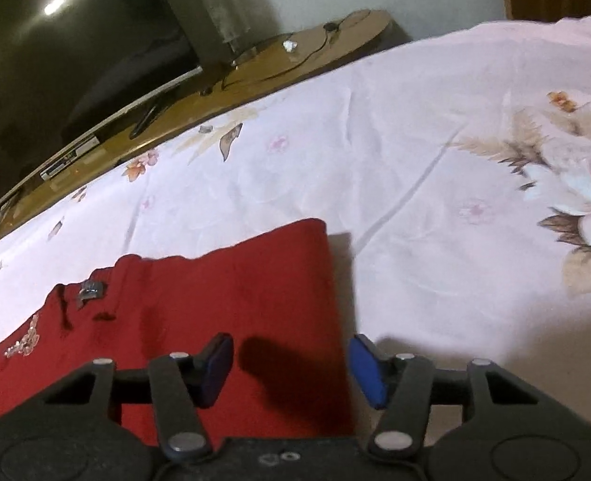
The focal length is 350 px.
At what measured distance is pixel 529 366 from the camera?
0.436 ft

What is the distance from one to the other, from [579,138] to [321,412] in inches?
10.84

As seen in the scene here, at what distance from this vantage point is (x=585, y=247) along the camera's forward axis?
15.5 centimetres

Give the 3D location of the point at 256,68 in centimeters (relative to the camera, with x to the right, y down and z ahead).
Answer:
(-9.5, -42.6, 79.2)

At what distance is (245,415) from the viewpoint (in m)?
0.152

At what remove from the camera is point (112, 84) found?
769mm

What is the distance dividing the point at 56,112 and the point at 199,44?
0.459m

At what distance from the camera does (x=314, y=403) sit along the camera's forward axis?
146 millimetres

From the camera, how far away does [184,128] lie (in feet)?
2.338

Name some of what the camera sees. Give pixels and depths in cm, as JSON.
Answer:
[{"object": "white floral sheet", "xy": [488, 151], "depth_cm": 23.2}, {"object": "dark television", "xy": [19, 71], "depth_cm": 66.7}]

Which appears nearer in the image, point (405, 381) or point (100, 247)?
point (405, 381)

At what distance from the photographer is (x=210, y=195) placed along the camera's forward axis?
32.0cm

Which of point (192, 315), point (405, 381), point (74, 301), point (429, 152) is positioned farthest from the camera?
point (74, 301)

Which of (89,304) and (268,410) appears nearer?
(268,410)

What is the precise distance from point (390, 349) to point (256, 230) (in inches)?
5.44

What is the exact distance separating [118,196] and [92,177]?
479 mm

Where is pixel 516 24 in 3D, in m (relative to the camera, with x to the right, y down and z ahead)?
(0.315, -0.312, 0.355)

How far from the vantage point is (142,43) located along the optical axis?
2.314ft
